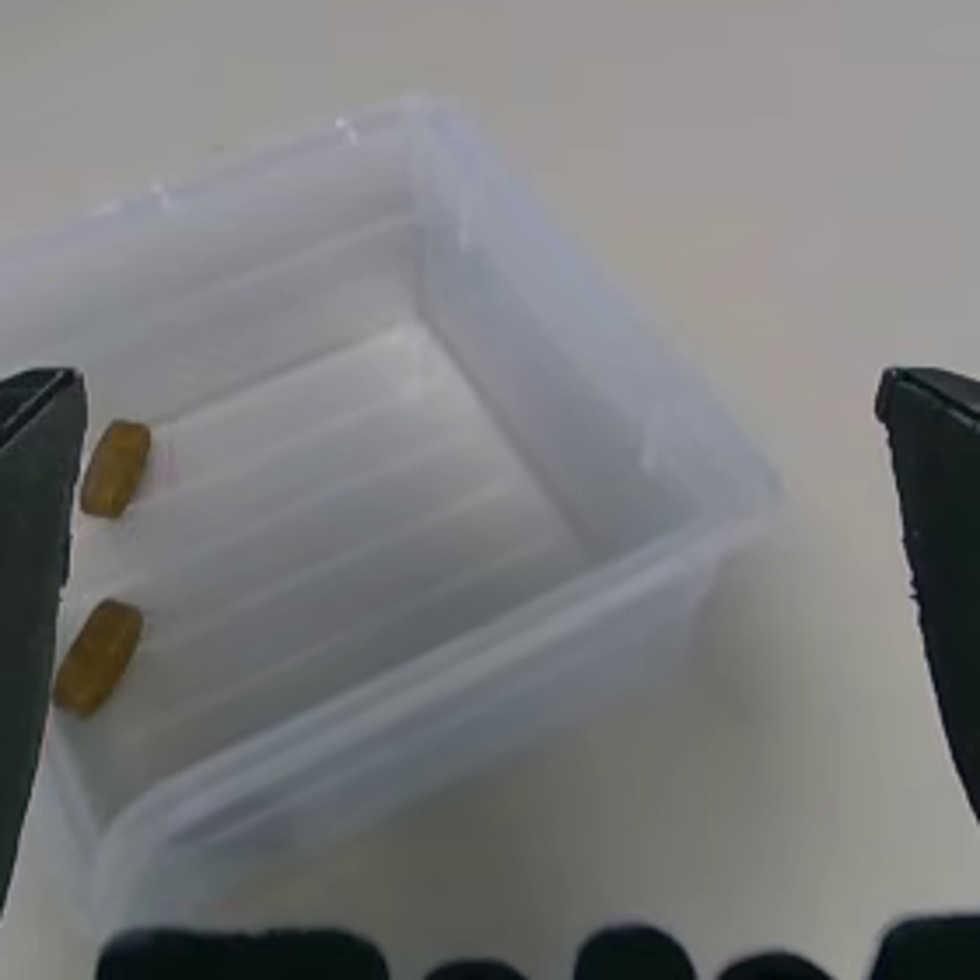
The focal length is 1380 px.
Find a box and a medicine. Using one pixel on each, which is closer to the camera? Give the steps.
Box: at (442, 505), depth ≈ 23.5 cm
Medicine: at (92, 670), depth ≈ 21.0 cm
Compare the depths: 21.0 < 23.5
Closer to the camera: medicine
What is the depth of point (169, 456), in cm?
24.6
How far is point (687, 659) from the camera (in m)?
0.215
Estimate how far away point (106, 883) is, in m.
0.193
